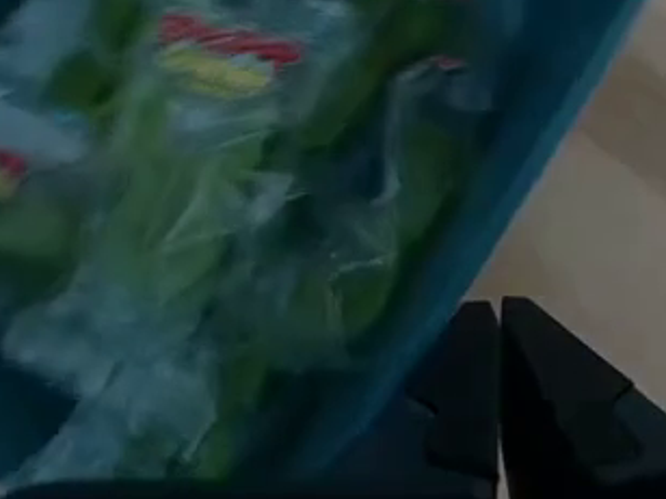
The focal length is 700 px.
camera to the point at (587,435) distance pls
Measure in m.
0.063 meters.
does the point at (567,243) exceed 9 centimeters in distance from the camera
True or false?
True.
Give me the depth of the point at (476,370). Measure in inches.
3.1 inches.
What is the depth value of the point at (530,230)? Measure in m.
0.148 meters.
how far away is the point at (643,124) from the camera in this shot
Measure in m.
0.144 meters.
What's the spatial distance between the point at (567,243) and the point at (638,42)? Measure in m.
0.046 meters.
